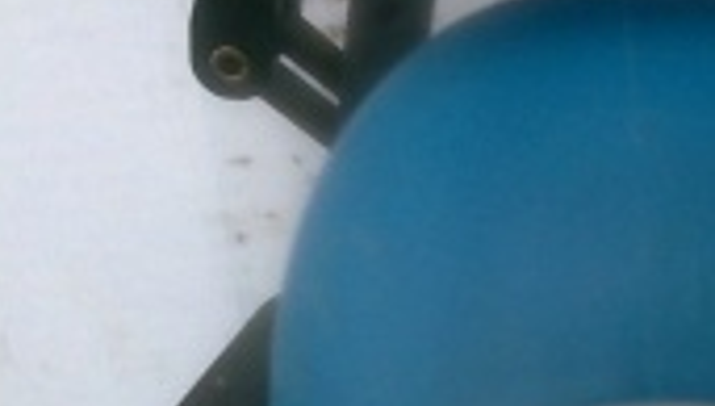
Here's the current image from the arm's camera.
The distance from the camera to point (441, 219) comes out to 71 mm.
Point (608, 303) appears at a camera distance of 64 mm.
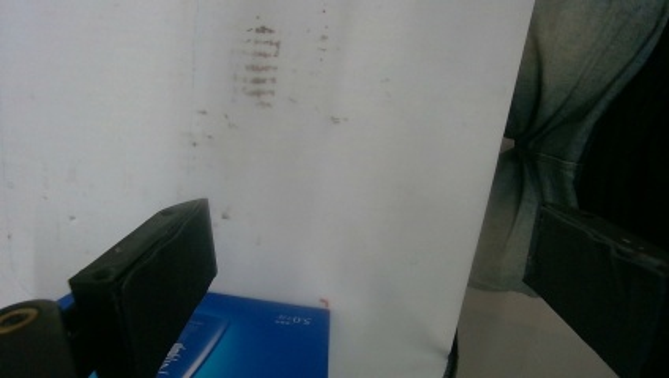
The distance from the camera to the box seen at (261, 340) comes out to 294 mm.
Point (497, 70) appears at a camera distance of 318 mm.
